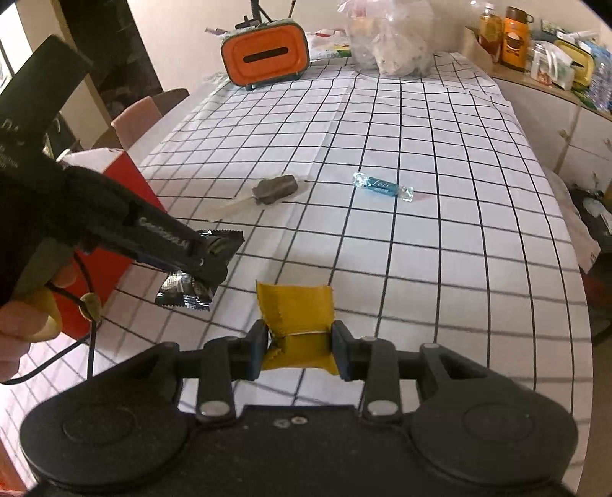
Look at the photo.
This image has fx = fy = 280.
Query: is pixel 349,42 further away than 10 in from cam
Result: Yes.
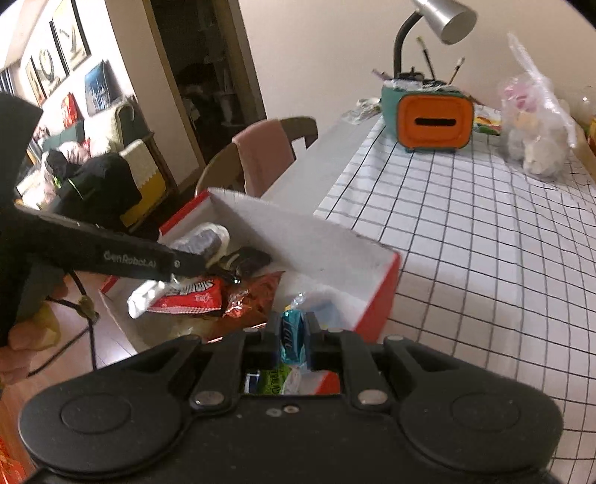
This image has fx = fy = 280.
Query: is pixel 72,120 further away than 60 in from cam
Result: Yes.
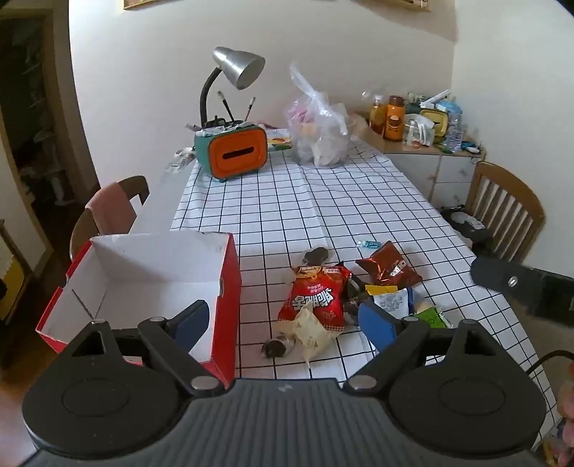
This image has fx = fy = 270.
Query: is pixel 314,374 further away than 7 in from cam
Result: Yes.
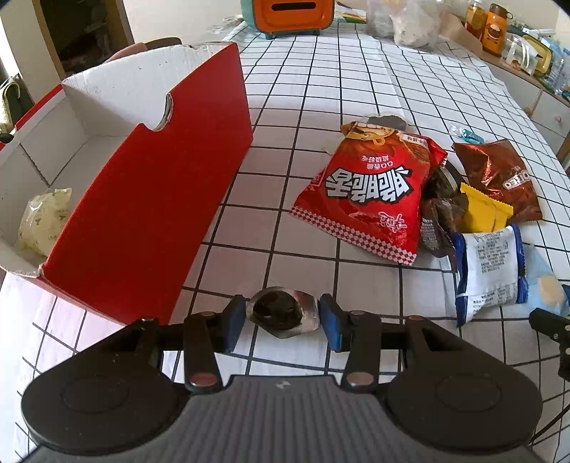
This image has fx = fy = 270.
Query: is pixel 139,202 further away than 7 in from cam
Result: No.
